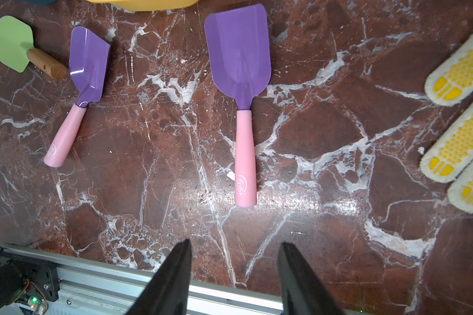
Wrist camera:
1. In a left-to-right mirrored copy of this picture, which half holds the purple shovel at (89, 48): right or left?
Right.
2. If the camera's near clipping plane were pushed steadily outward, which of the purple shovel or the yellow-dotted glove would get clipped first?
The yellow-dotted glove.
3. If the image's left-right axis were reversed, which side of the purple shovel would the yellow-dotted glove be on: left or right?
Left.
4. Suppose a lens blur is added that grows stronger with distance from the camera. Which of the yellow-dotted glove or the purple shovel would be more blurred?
The purple shovel.
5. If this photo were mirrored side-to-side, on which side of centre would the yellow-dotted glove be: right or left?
Left.
